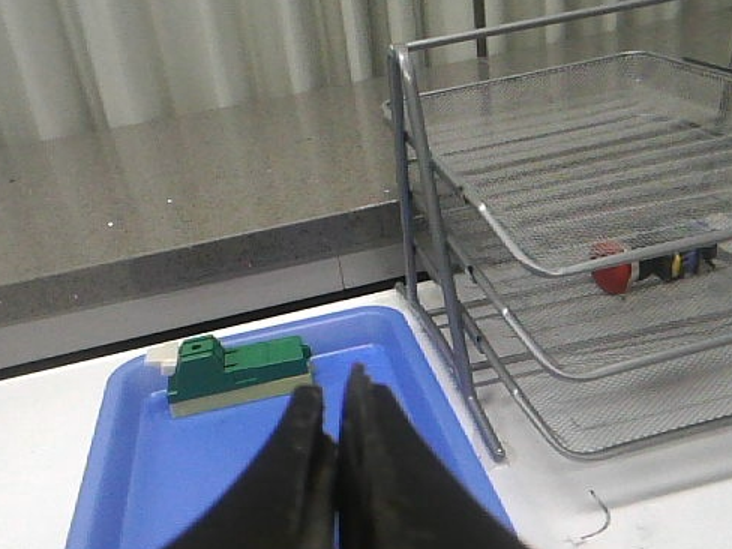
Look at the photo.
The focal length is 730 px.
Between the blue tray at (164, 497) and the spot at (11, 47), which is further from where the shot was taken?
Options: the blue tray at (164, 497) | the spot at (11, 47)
the spot at (11, 47)
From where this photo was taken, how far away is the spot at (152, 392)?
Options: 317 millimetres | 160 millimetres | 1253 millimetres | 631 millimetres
631 millimetres
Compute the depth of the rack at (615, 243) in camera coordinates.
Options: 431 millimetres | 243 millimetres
431 millimetres
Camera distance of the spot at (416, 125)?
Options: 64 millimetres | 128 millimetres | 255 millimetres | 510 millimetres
510 millimetres
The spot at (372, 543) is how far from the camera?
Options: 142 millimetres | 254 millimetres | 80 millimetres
80 millimetres
